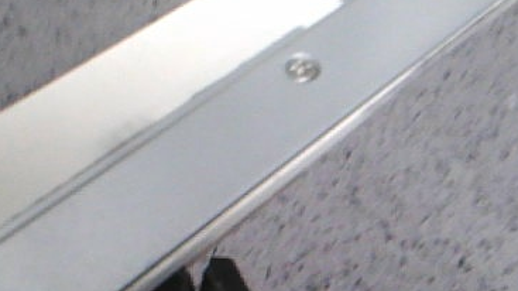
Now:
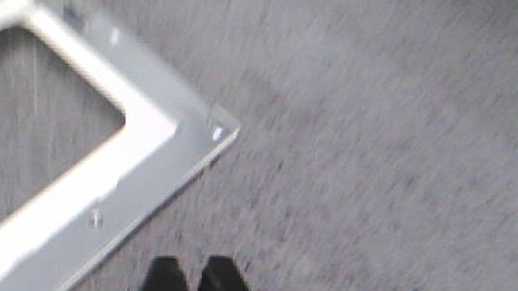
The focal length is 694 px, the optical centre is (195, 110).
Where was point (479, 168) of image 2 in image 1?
out of view
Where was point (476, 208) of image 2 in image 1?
out of view
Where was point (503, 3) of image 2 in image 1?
out of view
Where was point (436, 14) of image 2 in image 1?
out of view
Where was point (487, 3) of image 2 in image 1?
out of view
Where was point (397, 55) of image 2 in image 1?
out of view
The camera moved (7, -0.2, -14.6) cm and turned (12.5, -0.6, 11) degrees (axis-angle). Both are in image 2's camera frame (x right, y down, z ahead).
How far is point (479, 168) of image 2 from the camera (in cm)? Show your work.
In image 1: out of view, so can't triangulate
Estimated depth: about 38.3 cm
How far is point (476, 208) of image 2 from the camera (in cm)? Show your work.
In image 1: out of view, so can't triangulate
Estimated depth: about 36.7 cm
